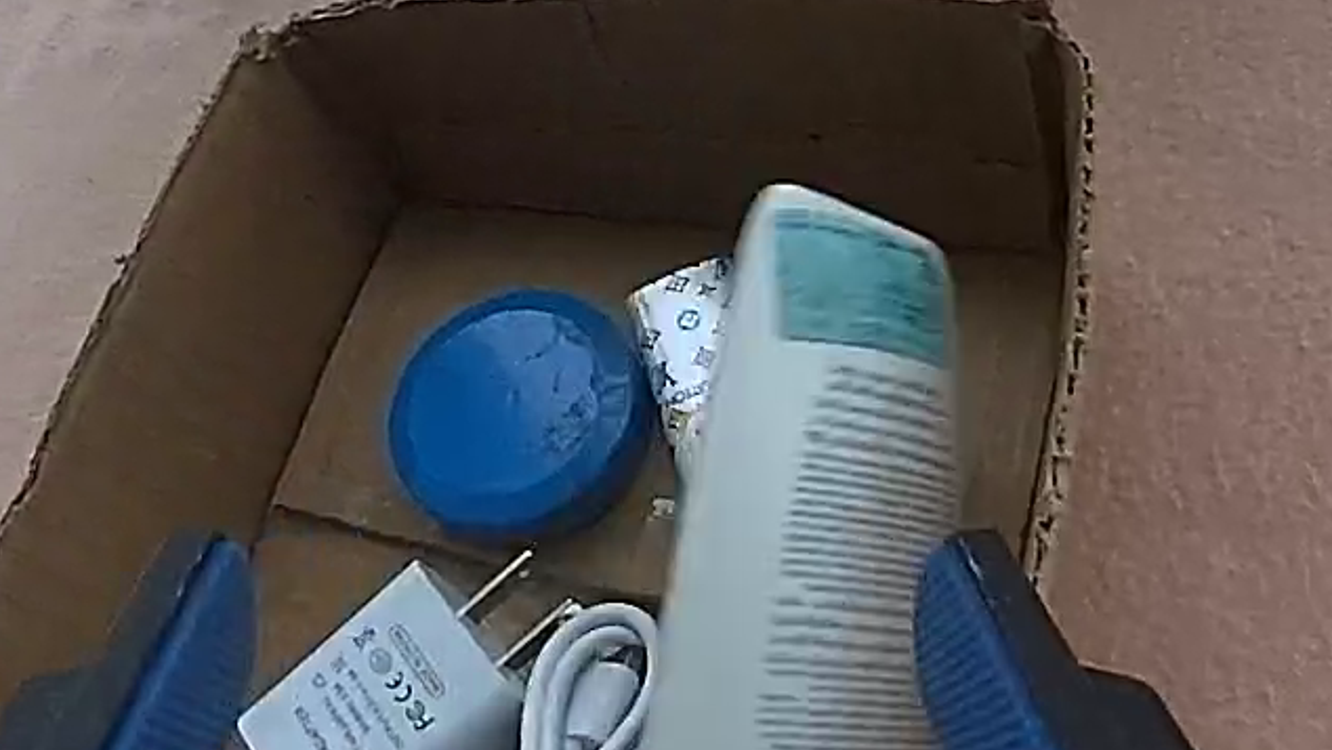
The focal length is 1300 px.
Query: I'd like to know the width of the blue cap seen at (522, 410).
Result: approximately 1.9 inches
